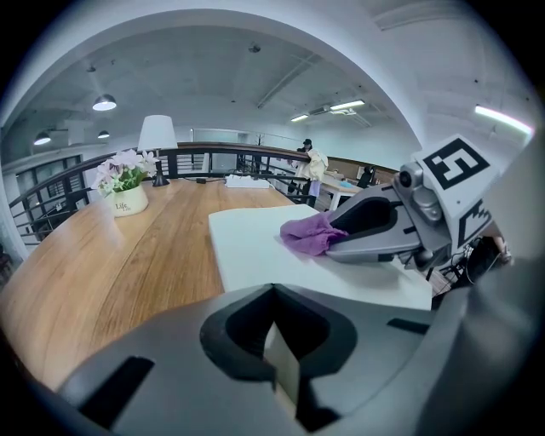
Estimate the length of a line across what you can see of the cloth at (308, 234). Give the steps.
Real size ≈ 5.7 cm
Edge pixels: (291, 248), (328, 219)
Apparent size = √((328 − 291)² + (248 − 219)²) = 47 px
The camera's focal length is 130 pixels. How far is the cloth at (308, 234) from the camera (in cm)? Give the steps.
Depth = focal length × real size / apparent size = 130 × 5.7 / 47 = 15.8 cm
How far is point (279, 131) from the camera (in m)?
4.900
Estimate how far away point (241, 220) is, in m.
0.201
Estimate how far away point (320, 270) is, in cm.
13.9
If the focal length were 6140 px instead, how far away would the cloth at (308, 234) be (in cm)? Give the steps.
Depth = focal length × real size / apparent size = 6140 × 5.7 / 47 = 744.6 cm
